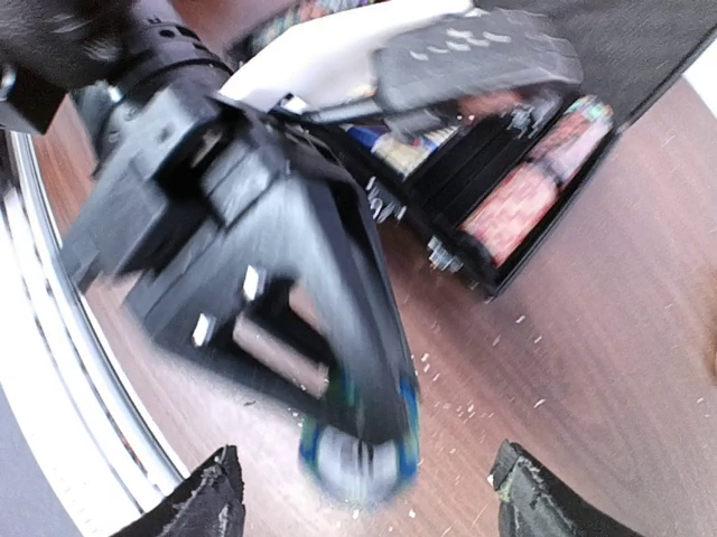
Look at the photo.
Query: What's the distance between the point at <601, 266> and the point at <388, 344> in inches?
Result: 10.1 inches.
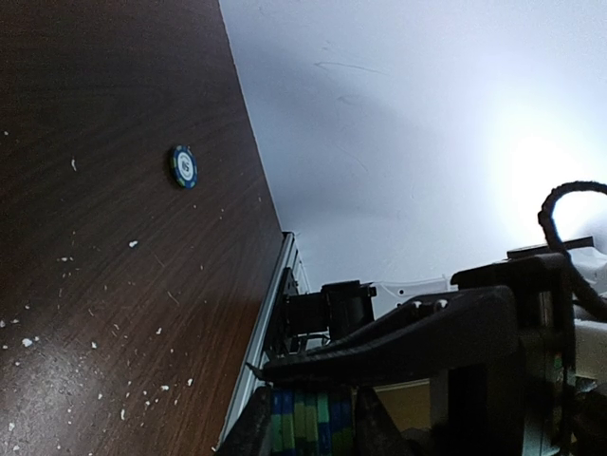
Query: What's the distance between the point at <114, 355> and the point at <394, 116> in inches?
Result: 21.6 inches.
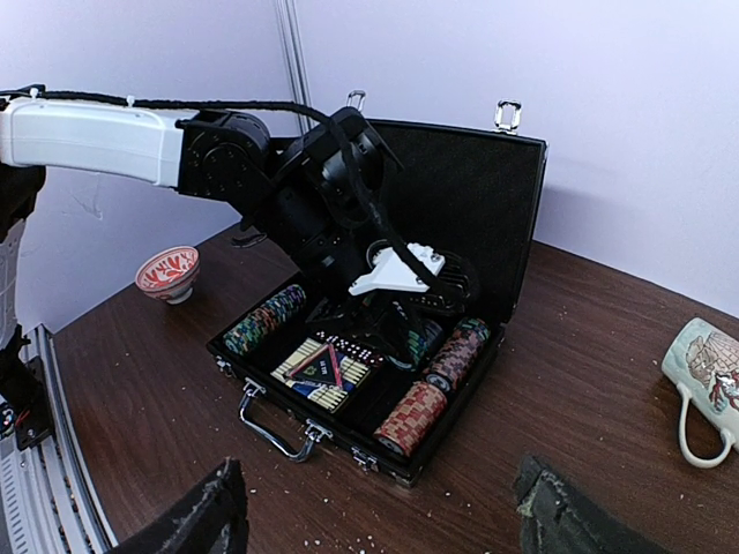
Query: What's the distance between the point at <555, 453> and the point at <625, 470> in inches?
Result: 2.9 inches.
